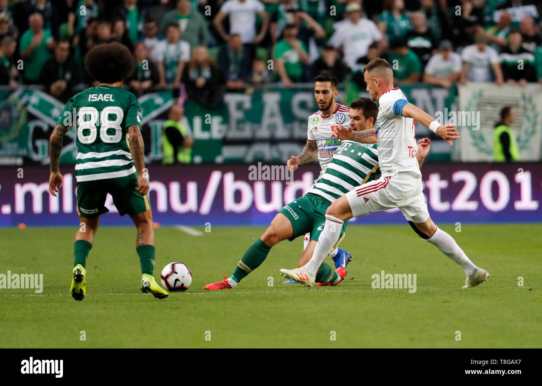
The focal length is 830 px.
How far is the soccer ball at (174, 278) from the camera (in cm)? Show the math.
Opposite edges: (160, 276), (192, 276)
Real span ≈ 27.9 cm
Apparent span = 192 - 160 = 32 px
Distance = focal length × real span / apparent span = 830 × 27.9 / 32 = 723.7 cm
